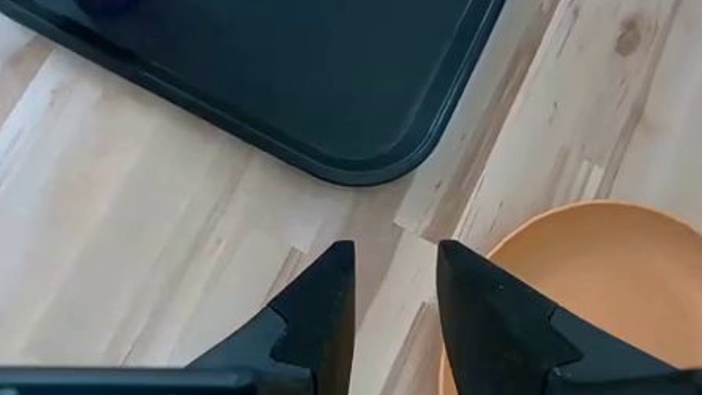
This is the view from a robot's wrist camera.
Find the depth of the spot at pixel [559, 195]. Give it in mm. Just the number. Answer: 388
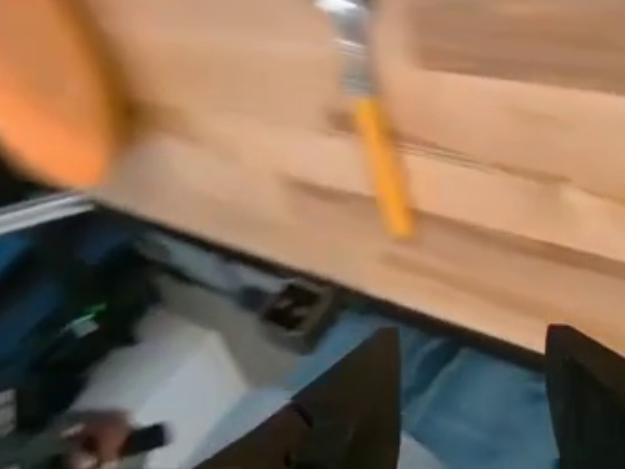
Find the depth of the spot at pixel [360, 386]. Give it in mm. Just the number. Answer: 79
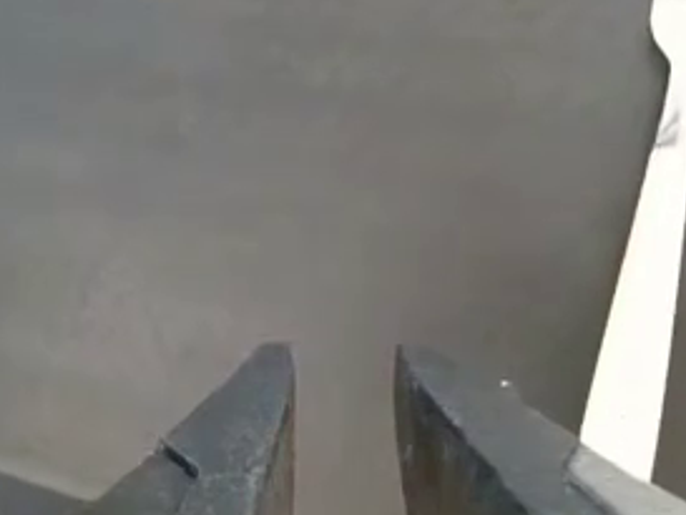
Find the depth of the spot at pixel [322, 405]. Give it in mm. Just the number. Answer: 268
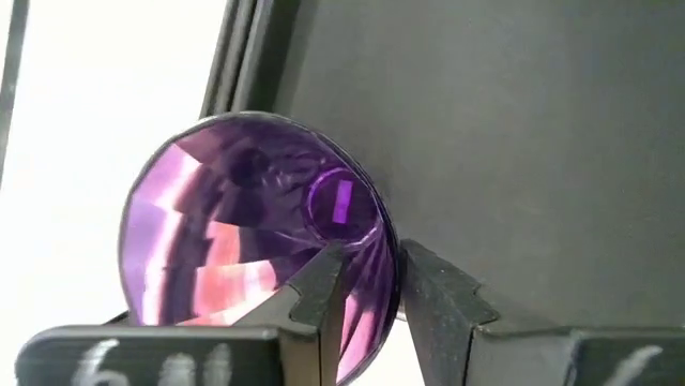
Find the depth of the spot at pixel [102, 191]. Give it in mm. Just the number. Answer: 288
